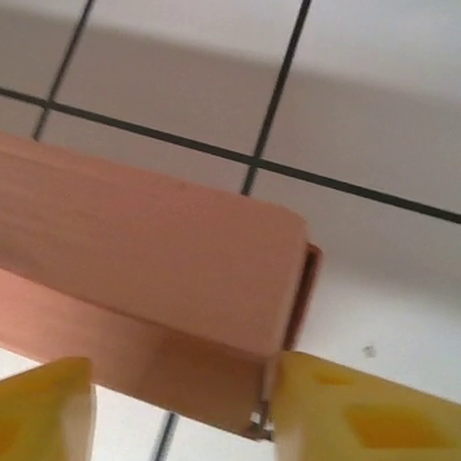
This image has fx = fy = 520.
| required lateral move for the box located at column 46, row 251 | Left |
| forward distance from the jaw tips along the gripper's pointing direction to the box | 0.025 meters |
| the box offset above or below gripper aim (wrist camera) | Up by 0.012 meters |
